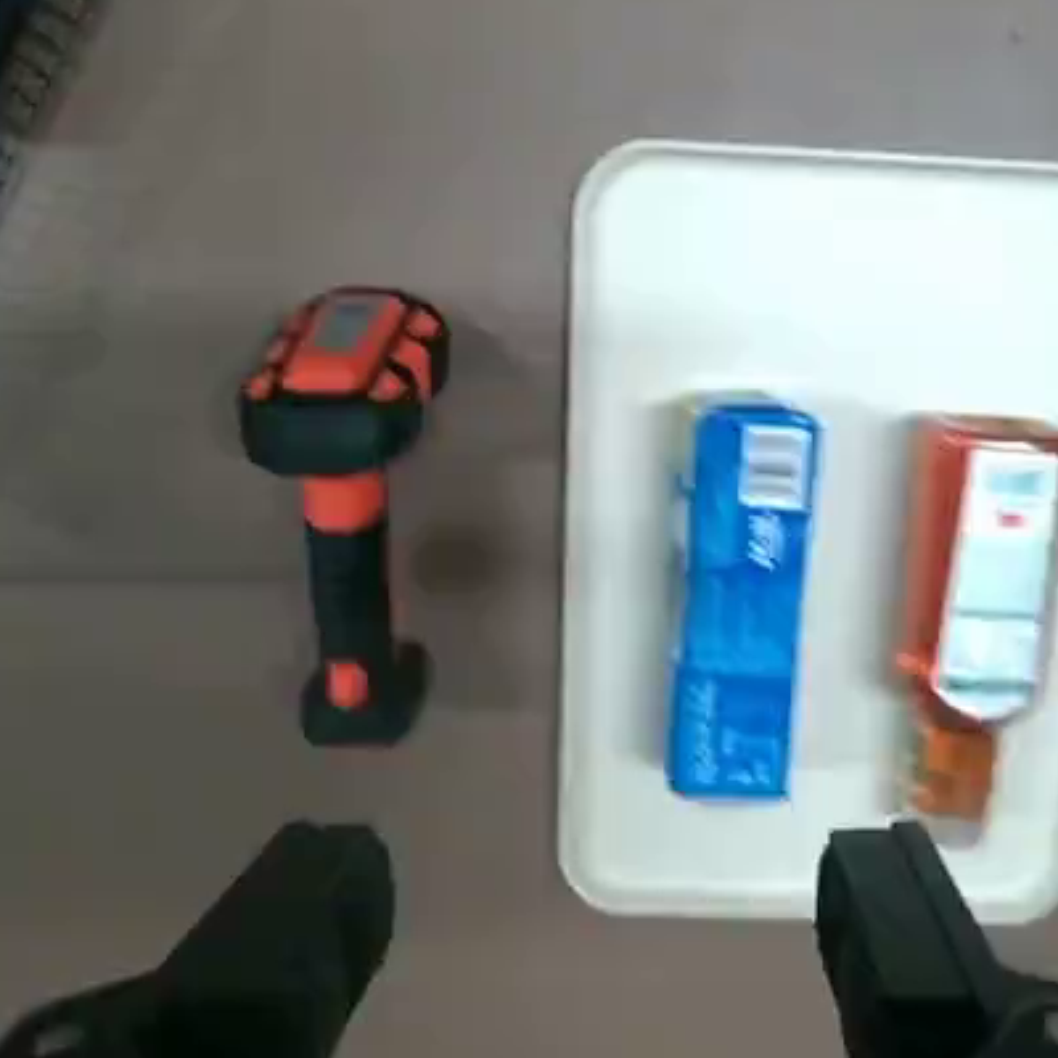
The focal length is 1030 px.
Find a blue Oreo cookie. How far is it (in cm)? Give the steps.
Pixel: (736, 596)
Opposite edges: (720, 803), (756, 397)
Size in the image = sqrt((756 - 720)**2 + (803 - 397)**2) = 408 px
Actual size ~ 18.3 cm
Distance = focal length * actual size / size in the image = 1030 * 18.3 / 408 = 46.2 cm
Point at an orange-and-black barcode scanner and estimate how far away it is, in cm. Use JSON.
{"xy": [350, 501], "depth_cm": 40.4}
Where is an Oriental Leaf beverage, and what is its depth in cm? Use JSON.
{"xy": [982, 609], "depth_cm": 44.0}
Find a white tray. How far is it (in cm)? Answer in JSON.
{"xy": [876, 276], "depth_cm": 46.5}
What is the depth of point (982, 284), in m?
0.466
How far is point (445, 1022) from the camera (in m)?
0.558
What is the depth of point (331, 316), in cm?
43.5
